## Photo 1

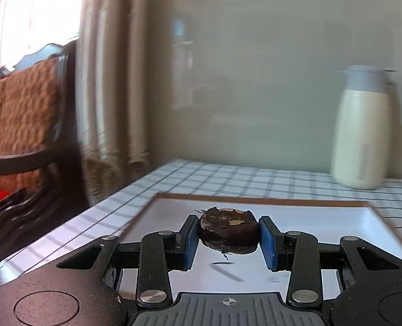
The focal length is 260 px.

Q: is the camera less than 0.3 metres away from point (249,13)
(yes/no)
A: No
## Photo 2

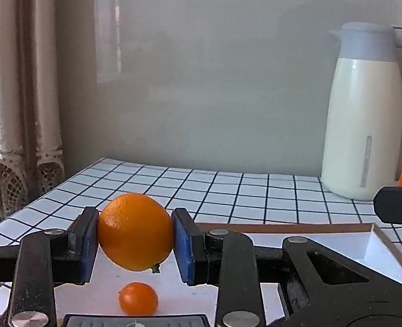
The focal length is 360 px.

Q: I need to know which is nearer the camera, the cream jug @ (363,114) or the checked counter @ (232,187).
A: The cream jug
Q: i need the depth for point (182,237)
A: Approx. 0.124 metres
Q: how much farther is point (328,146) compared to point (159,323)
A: Approx. 0.507 metres
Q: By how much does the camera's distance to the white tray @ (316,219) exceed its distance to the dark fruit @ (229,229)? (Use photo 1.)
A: Approx. 0.219 metres
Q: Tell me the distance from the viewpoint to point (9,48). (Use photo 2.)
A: Approx. 0.582 metres
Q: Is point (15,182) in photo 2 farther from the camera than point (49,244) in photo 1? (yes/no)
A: Yes
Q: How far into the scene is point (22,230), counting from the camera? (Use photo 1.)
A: Approx. 0.580 metres
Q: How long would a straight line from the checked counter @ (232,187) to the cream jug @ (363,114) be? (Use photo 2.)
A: Approx. 0.242 metres
